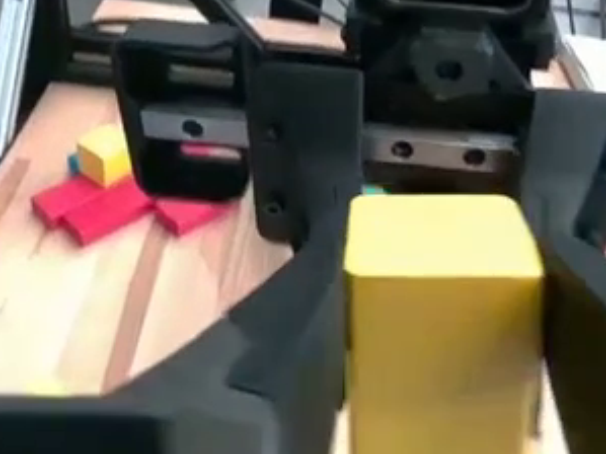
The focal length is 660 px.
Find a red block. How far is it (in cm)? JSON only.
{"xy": [59, 199], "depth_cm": 47.2}
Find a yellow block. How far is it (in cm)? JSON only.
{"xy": [442, 250], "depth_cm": 10.0}
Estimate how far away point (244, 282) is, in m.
0.464
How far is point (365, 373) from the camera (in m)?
0.100
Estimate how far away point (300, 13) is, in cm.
81.4
